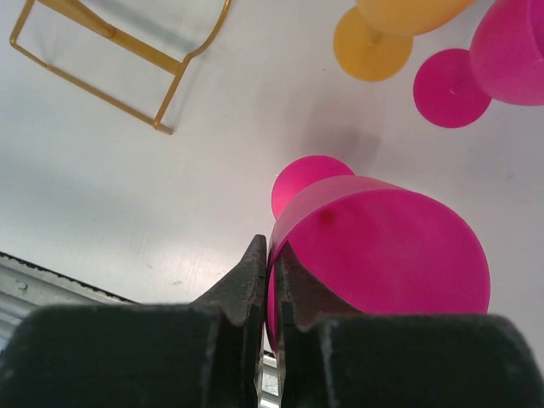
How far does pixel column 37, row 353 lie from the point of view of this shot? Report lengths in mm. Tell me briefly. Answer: Around 31 millimetres.
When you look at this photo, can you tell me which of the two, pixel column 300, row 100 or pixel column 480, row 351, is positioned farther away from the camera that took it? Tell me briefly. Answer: That's pixel column 300, row 100.
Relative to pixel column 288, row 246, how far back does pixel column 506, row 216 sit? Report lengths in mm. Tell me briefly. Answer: Estimated 202 millimetres.
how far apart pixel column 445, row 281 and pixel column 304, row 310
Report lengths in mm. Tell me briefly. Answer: It comes to 100 millimetres.
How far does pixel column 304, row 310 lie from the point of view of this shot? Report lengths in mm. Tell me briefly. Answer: It's about 71 millimetres away.
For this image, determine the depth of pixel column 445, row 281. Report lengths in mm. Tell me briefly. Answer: It's roughly 143 millimetres from the lens.
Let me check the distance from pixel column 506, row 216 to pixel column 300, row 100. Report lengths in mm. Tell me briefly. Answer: I'd say 234 millimetres.
